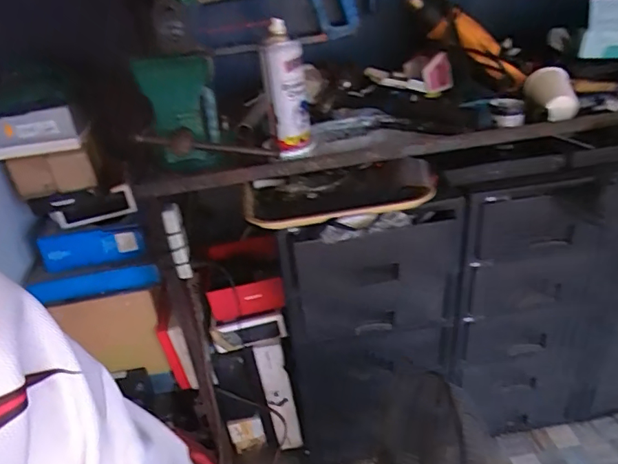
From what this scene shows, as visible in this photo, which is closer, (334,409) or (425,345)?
(425,345)

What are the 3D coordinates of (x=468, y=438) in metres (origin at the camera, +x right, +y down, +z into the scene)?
(0.265, 0.345, 0.796)

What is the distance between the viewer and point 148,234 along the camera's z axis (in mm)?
1087

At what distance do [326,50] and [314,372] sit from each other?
72.9 cm

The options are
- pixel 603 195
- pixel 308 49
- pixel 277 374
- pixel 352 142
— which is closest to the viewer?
pixel 352 142

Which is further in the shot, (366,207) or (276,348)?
(276,348)

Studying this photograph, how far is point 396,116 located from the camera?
879 millimetres

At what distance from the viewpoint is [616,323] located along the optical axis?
1131 millimetres

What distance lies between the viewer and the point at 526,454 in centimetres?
120.9

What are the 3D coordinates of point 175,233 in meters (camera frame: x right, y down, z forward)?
(-0.238, 0.003, 0.844)

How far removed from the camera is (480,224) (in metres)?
0.917

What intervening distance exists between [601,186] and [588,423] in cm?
72.0

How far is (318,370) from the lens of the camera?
44.13 inches

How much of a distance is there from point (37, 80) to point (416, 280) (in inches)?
33.96

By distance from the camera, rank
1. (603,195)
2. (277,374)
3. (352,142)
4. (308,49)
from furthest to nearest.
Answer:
(277,374) → (308,49) → (603,195) → (352,142)

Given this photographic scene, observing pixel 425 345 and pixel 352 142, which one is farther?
pixel 425 345

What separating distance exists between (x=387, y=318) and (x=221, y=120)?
525mm

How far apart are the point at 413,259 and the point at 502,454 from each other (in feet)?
2.182

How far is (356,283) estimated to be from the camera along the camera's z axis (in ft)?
3.121

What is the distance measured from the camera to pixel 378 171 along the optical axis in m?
0.949

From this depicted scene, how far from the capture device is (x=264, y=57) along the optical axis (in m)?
0.739

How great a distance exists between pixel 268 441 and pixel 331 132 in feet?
2.807

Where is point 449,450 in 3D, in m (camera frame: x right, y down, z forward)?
(0.234, 0.367, 0.800)
